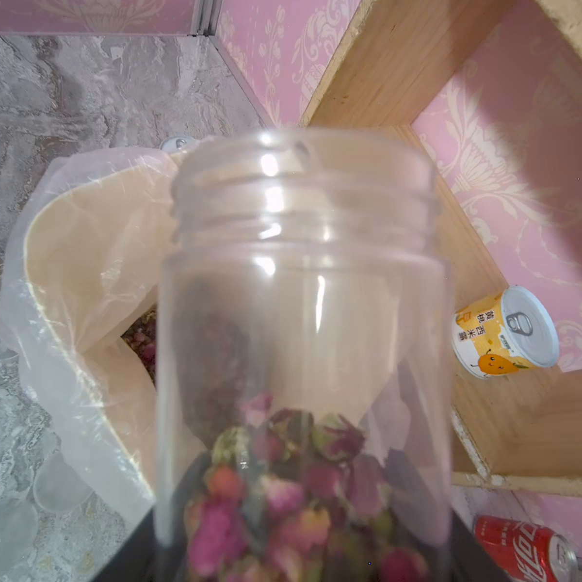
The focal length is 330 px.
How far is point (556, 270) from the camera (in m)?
0.419
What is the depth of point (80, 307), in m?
0.172
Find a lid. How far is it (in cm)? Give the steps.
Position in the image: (526, 320)
Edges: (503, 297), (558, 356)
Size in pixels = sqrt((558 - 503)^2 + (356 - 297)^2) = 81 px
Actual size ≈ 7.3 cm
Depth = focal length * actual size / size in pixels = 330 * 7.3 / 81 = 29.7 cm
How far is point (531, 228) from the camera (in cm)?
42.2
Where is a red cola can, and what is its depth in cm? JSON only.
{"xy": [536, 556], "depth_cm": 42.5}
